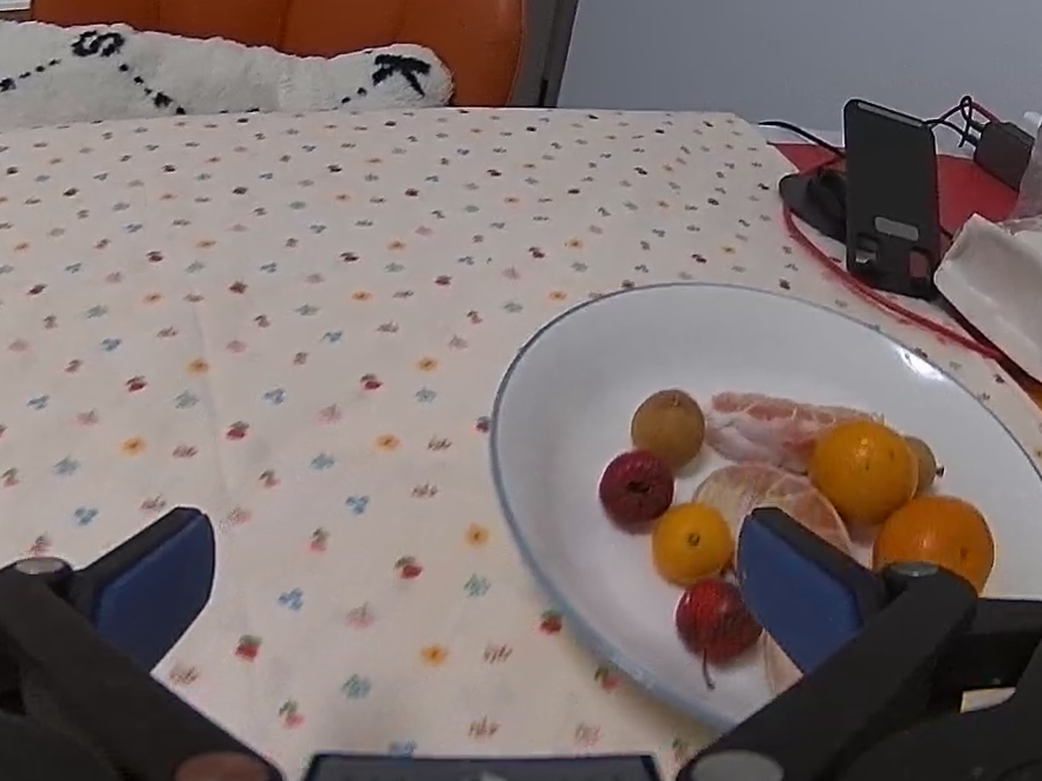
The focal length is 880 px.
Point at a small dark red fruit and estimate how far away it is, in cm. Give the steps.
Pixel: (637, 488)
Opposite edges: (605, 508), (667, 467)
Apparent span = sqrt((667 - 605)^2 + (508 - 467)^2) = 74 px
Physical span: about 2.3 cm
Distance = focal length * physical span / apparent span = 880 * 2.3 / 74 = 27.4 cm
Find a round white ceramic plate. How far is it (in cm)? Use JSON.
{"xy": [571, 392], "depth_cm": 30.0}
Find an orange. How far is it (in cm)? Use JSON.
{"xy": [938, 531], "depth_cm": 24.5}
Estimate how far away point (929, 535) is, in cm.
24.5
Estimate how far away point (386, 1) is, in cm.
75.9
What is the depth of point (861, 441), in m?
0.271
